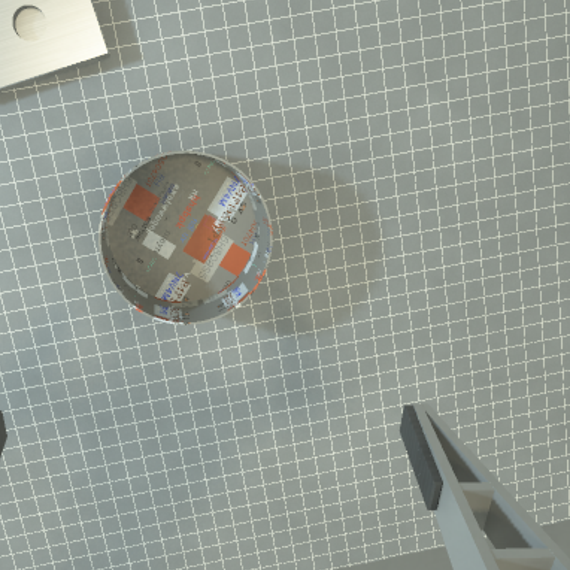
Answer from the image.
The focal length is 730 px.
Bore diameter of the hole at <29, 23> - 1.5 cm
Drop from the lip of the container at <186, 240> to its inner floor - 4.1 cm
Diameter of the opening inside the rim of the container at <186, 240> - 7.6 cm
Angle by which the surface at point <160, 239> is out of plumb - 90°
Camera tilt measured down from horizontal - 75°
